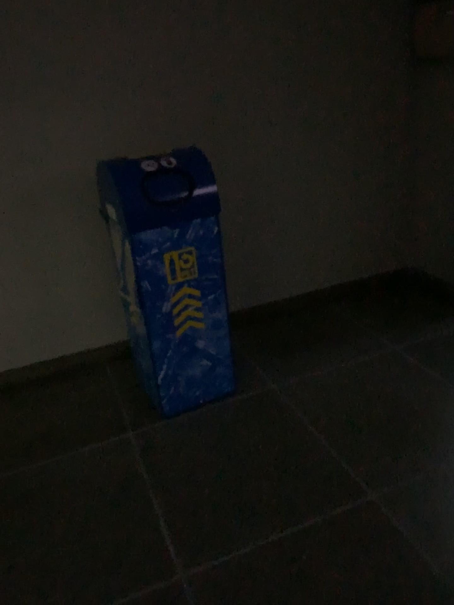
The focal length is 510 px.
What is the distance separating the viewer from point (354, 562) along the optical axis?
58.9 inches

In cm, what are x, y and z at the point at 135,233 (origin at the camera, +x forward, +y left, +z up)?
(184, 33, 22)

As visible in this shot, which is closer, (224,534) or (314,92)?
(224,534)

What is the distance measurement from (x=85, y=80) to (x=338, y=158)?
1394mm

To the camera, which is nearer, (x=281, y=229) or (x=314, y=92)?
(x=314, y=92)

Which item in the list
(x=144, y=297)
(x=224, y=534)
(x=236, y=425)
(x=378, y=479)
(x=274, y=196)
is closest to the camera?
(x=224, y=534)

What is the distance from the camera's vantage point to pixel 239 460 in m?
1.92

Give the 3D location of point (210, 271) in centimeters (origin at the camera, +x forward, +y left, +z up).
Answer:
(204, 6, 10)

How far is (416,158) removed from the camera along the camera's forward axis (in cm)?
298

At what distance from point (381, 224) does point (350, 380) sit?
1.19 metres

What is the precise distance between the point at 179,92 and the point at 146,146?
11.7 inches

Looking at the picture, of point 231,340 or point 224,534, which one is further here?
point 231,340

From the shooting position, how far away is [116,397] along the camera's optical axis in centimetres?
238

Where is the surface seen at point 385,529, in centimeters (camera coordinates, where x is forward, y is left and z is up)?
(159, -50, -73)

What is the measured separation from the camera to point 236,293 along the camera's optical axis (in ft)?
9.51

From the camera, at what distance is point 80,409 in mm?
2324

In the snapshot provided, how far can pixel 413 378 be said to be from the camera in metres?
2.30

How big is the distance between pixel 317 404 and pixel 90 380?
1124mm

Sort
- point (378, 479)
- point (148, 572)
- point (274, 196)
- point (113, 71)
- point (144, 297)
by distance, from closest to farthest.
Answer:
1. point (148, 572)
2. point (378, 479)
3. point (144, 297)
4. point (113, 71)
5. point (274, 196)

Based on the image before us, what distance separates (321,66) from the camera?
2.61 meters

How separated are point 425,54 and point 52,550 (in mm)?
2848

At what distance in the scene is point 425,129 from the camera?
9.48 ft

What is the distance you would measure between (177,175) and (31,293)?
1.06 m
